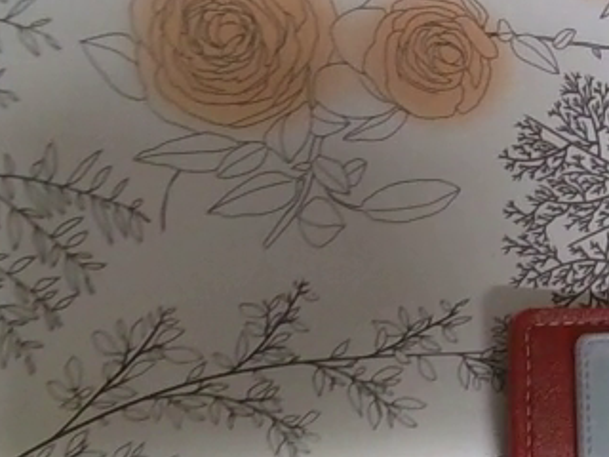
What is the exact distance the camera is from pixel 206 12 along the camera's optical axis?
0.150m

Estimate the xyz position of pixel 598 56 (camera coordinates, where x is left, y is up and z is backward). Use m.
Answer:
(-0.064, 0.038, -0.157)

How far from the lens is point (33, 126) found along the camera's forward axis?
0.475 feet

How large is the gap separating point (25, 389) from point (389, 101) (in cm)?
8.9

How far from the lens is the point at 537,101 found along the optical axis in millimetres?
155

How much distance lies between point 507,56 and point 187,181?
72 millimetres

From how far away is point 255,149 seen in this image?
0.148 m

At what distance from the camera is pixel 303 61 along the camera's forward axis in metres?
0.151

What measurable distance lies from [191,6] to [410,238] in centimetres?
6.4

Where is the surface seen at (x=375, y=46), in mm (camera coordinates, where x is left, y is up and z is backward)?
(-15, 38, -153)

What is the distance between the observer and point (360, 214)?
0.149m

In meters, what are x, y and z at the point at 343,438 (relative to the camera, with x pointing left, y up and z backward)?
(-0.008, -0.041, -0.145)

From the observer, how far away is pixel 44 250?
143mm

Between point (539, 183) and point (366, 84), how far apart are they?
0.042 m

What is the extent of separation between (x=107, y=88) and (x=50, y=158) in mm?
17

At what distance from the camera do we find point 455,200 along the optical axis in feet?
0.497

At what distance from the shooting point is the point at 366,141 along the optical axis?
0.495 ft
